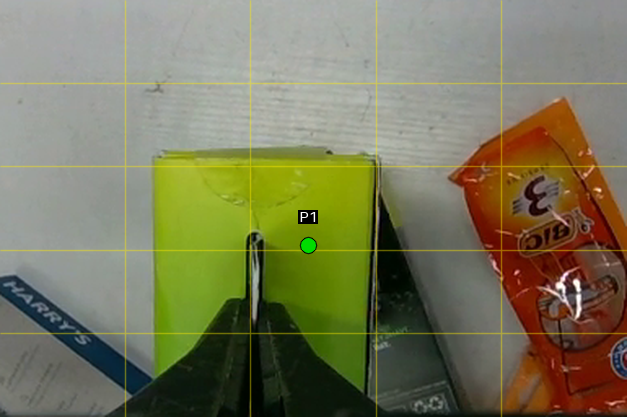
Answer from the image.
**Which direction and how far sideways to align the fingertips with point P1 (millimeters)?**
Right 15 millimetres.

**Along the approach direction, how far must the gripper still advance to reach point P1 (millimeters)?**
9 millimetres.

